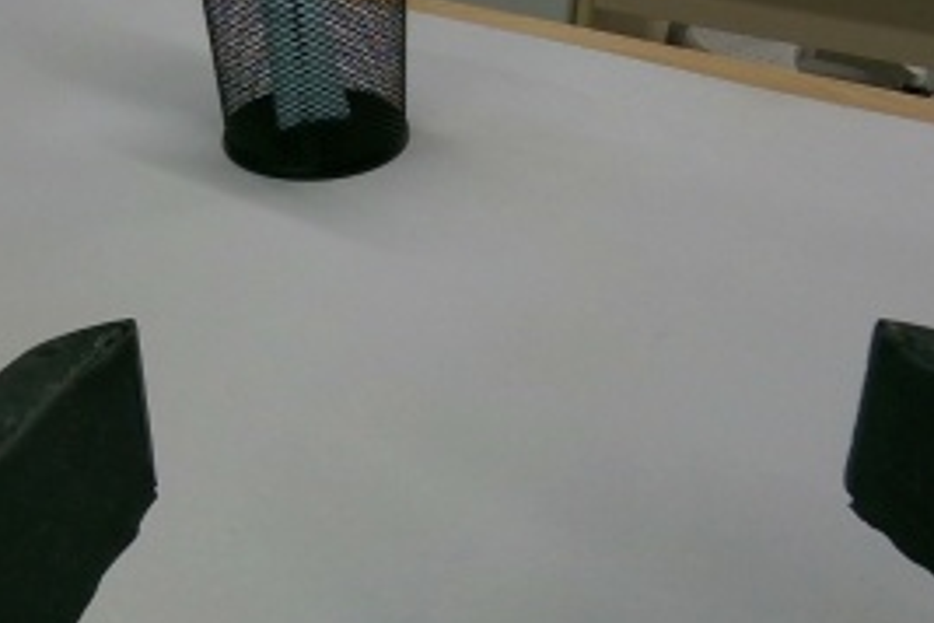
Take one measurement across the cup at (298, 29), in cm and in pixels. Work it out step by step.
Physical span ~ 7.6 cm
Edges: (208, 29), (404, 29)
Apparent span = 404 - 208 = 196 px
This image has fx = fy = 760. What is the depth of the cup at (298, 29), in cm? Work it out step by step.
Distance from the camera = focal length * physical span / apparent span = 760 * 7.6 / 196 = 29.5 cm
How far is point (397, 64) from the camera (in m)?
0.313
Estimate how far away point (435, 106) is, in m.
0.374
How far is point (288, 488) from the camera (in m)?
0.190
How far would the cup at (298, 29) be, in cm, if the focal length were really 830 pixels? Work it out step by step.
Distance from the camera = focal length * physical span / apparent span = 830 * 7.6 / 196 = 32.2 cm
